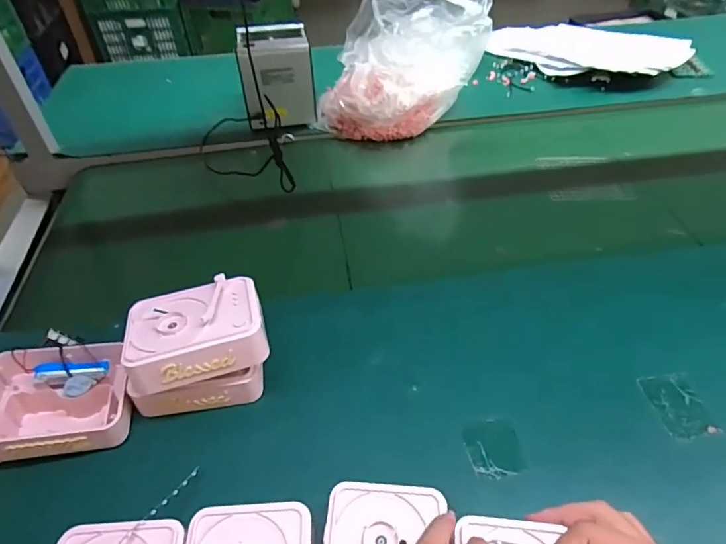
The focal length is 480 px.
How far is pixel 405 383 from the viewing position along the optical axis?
1.721 feet

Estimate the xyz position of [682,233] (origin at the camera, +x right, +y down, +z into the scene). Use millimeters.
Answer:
(470, -57, 705)

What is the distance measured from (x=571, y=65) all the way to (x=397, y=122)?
42.0 cm

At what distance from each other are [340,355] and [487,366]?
0.168 metres

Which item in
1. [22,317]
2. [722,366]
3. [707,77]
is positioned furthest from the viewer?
[707,77]

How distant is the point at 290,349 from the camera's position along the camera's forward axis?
55.6 centimetres

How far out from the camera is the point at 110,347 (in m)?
0.503

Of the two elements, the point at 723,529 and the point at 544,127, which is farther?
the point at 544,127

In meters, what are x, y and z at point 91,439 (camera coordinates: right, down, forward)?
(-0.253, 0.156, 0.447)

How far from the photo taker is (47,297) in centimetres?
71.4

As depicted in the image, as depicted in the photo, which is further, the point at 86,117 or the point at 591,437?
the point at 86,117

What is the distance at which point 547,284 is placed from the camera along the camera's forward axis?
0.655 metres

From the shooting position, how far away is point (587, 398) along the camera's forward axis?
50.7cm

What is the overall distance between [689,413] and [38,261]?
87.5 cm

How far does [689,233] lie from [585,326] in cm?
26.0

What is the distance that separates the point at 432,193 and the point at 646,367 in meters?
0.480

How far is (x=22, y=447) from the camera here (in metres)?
0.426

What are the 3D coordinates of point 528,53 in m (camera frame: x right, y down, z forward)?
(0.371, -0.488, 1.071)

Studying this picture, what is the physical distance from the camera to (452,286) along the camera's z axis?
65.4cm

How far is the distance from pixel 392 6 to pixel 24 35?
220.5 centimetres

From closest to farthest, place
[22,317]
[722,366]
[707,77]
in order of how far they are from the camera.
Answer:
[722,366], [22,317], [707,77]

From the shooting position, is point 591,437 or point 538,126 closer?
point 591,437

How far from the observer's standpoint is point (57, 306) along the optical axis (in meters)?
0.725
